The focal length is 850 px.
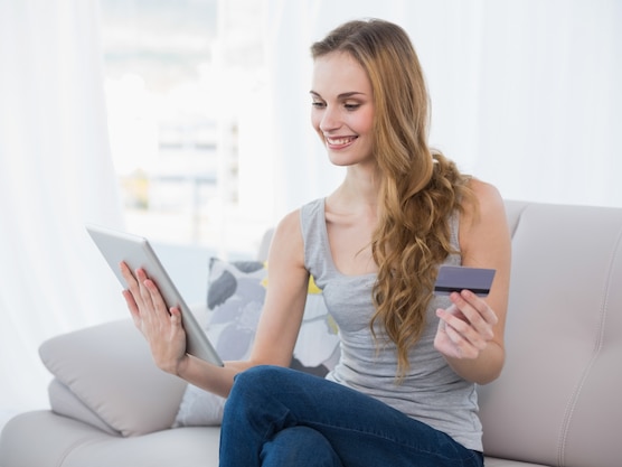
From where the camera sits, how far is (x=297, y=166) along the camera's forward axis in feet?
10.5

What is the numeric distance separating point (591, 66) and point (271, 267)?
1.22 meters

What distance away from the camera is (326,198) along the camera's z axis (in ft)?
6.63

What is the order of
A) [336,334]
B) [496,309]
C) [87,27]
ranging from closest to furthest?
[496,309] < [336,334] < [87,27]

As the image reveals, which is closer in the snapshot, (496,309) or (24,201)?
(496,309)

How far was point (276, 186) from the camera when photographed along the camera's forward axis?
328 centimetres

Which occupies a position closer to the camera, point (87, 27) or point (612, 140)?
point (612, 140)

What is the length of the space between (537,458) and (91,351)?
1.12m

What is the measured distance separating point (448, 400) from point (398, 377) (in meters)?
0.11

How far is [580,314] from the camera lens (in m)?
1.91

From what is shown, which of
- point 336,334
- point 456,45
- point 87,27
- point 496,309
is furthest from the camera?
point 87,27

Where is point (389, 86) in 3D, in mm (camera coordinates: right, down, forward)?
(164, -304, 1773)

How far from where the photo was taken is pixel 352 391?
1.59 meters

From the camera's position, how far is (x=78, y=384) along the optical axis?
2.12m

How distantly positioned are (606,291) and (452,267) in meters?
0.73

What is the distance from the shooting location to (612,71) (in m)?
2.50

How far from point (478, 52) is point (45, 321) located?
2.19 m

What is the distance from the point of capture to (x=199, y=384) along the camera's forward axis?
182 centimetres

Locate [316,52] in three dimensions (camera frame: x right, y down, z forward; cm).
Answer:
(1, -40, 187)

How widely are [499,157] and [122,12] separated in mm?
2145

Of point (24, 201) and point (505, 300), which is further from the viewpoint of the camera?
point (24, 201)

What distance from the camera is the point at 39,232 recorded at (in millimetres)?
3721

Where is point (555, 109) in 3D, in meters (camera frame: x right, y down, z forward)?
(0.74, -0.38, 2.59)
